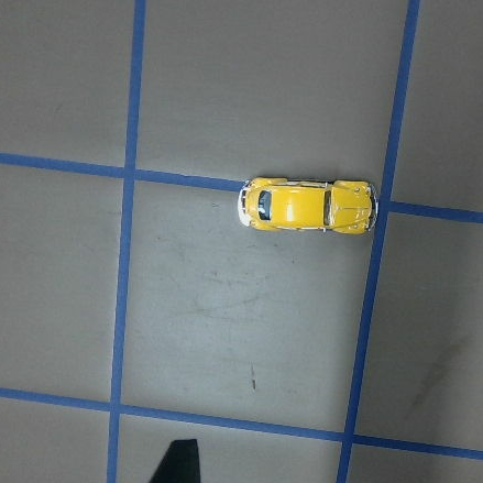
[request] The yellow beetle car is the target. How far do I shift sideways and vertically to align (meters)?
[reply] 0.048 meters left; 0.079 meters up
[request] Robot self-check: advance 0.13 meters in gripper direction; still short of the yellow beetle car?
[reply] yes
